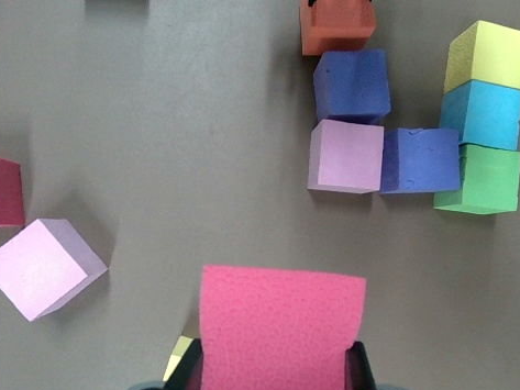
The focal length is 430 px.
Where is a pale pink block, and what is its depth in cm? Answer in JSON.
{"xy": [345, 149], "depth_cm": 39.1}
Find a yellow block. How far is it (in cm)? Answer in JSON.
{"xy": [491, 52], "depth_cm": 41.6}
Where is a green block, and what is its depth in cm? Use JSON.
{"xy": [489, 169], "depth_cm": 41.6}
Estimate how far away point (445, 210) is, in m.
0.471
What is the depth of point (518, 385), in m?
0.483
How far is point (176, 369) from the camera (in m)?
0.135
